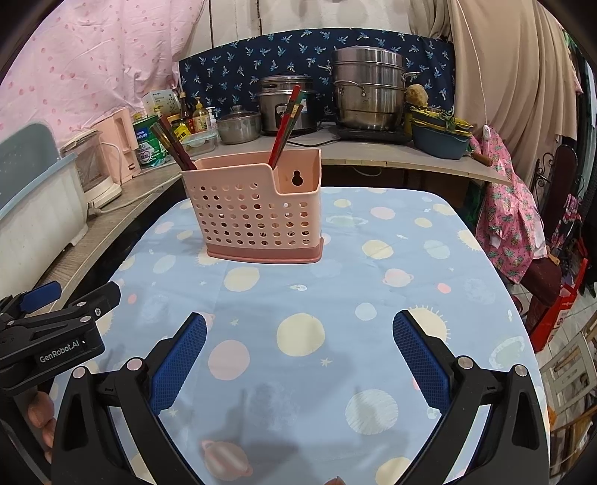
Camera distance of the rice cooker at (287, 112), in inches? Use a full sentence.
=> Looking through the camera, the rice cooker at (287, 112) is about 9.4 in away.
When you look at this photo, can you tell me which of the two, the point at (304, 388) or the point at (424, 131), is positioned farther away from the camera that took it? Use a full sentence.
=> Seen from the camera, of the point at (304, 388) and the point at (424, 131) the further one is the point at (424, 131).
From the camera, how far is the point at (467, 136), in inches? Use a full sentence.
=> From the lens, the point at (467, 136) is about 21.7 in away.
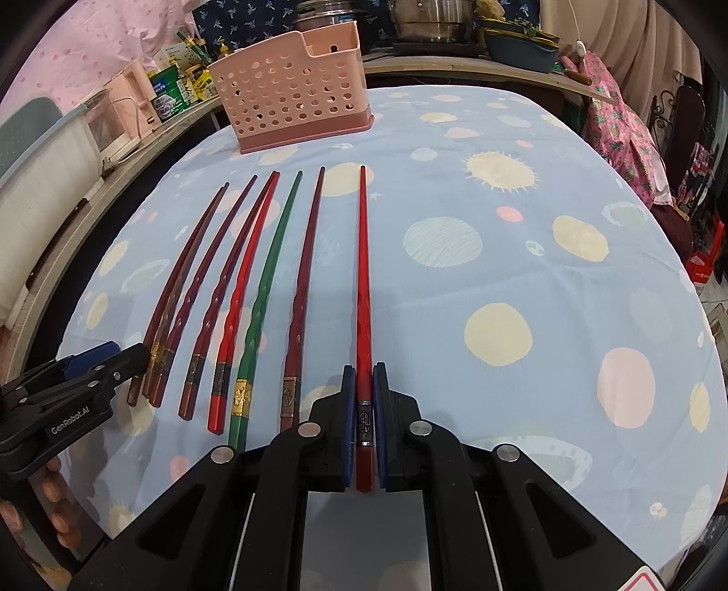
Camera distance of the pink holder at (291, 109), in inches? Use a full sentence.
=> Looking through the camera, the pink holder at (291, 109) is about 10.5 in away.
When you look at this photo, can you tell me which of the two, the red chopstick at (363, 282) or the point at (387, 372), is positioned farther away from the camera that took it? Use a full sentence.
=> Seen from the camera, of the red chopstick at (363, 282) and the point at (387, 372) the further one is the red chopstick at (363, 282).
From the camera, how far is the point at (499, 299), in inches? Use a full sentence.
=> From the lens, the point at (499, 299) is about 5.4 in away.
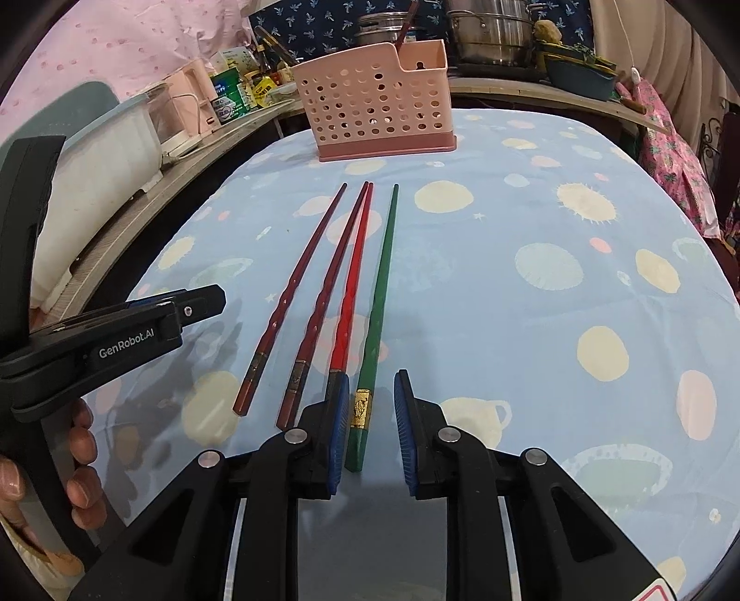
Camera distance of the green chopstick at (377, 315), in inches? Use a full sentence.
=> Looking through the camera, the green chopstick at (377, 315) is about 6.5 in away.
When you look at this photo, can you tell me which of the two, the bright red chopstick at (354, 278) or the utensil holder at (379, 107), is positioned farther away from the camera that took it? Use a full sentence.
=> Seen from the camera, of the bright red chopstick at (354, 278) and the utensil holder at (379, 107) the further one is the utensil holder.
From the camera, how far is the point at (581, 225), in inches? Use a full sentence.
=> From the lens, the point at (581, 225) is about 6.9 in away.
